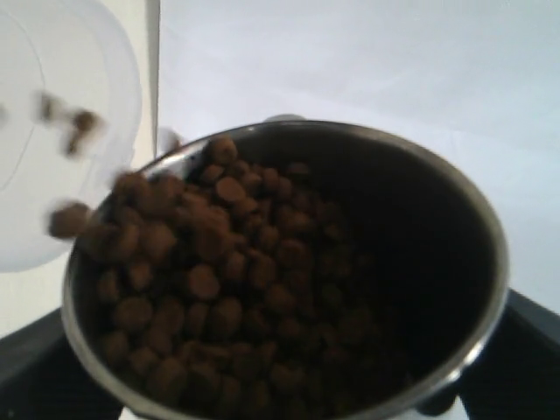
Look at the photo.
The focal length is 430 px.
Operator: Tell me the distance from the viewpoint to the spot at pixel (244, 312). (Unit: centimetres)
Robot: It's about 8.6 centimetres away.
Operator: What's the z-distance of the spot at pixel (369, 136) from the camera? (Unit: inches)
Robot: 4.1 inches from the camera.
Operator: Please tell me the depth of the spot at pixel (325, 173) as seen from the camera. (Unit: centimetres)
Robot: 11.6 centimetres from the camera.
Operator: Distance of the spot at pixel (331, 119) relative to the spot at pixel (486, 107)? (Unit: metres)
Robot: 0.115 metres
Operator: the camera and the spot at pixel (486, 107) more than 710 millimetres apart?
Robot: no
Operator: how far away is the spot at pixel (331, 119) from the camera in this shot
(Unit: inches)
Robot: I'd say 14.0 inches.
